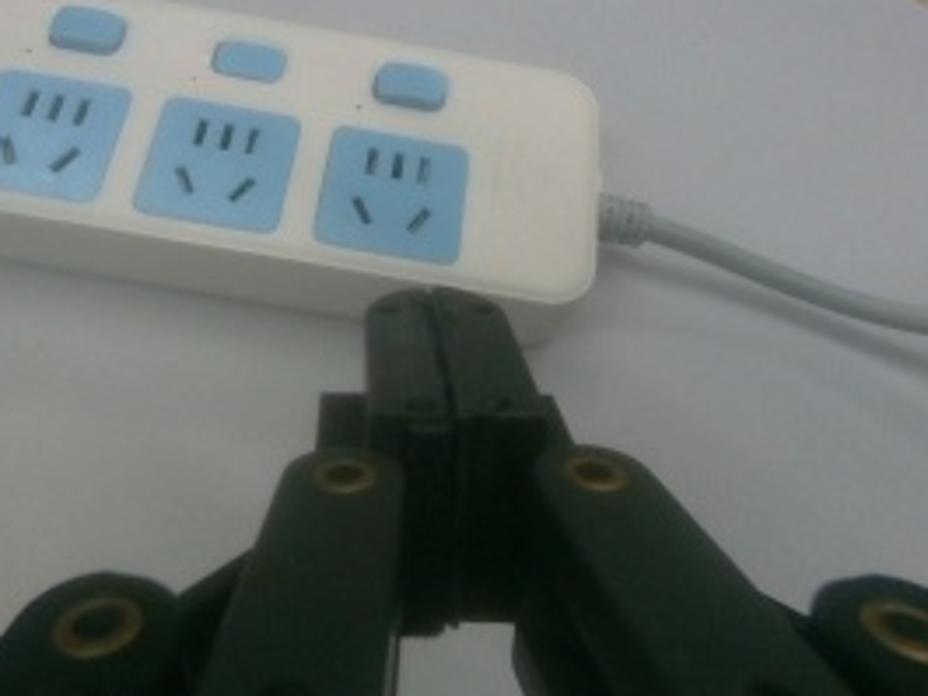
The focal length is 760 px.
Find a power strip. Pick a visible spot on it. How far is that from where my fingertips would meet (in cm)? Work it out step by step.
Where the fingertips would meet: pixel (419, 344), depth ≈ 11.2 cm
Power strip: pixel (187, 148), depth ≈ 18.3 cm
Ahead = object depth - fingertip depth = 18.3 - 11.2 = 7.1 cm
Right of the fingertips ≈ -5.0 cm
Down from the fingertips ≈ -4.3 cm
Straight-line distance = √(ahead² + right² + down²) = √(7.1² + (-5.0)² + (-4.3)²) = 9.7 cm
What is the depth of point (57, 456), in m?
0.180
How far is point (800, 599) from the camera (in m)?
0.183
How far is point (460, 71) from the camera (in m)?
0.202
